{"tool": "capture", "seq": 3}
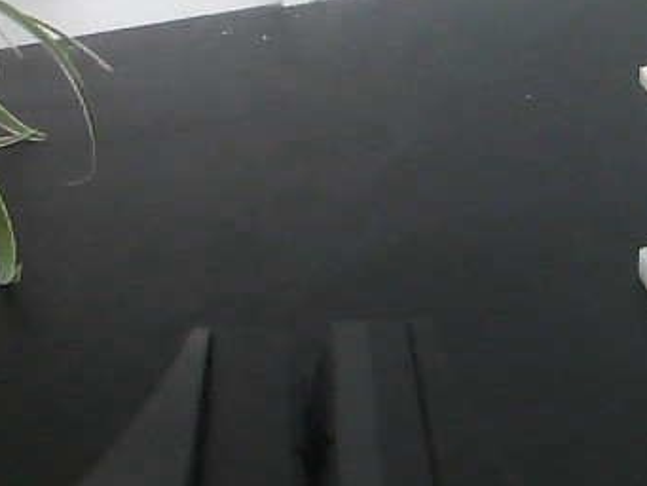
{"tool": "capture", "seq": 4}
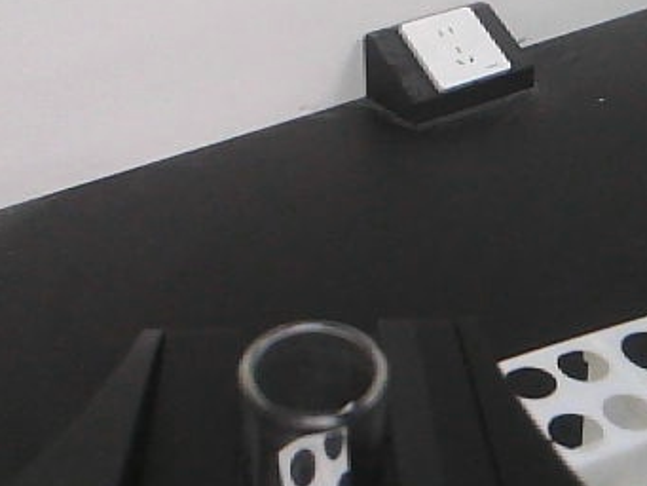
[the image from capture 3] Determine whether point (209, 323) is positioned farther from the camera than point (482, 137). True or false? False
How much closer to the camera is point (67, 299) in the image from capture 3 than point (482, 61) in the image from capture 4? 458 millimeters
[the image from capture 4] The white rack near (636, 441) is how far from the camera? 409 millimeters
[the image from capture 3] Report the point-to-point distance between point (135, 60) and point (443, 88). 258 millimeters
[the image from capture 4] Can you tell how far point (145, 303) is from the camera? 677 millimeters
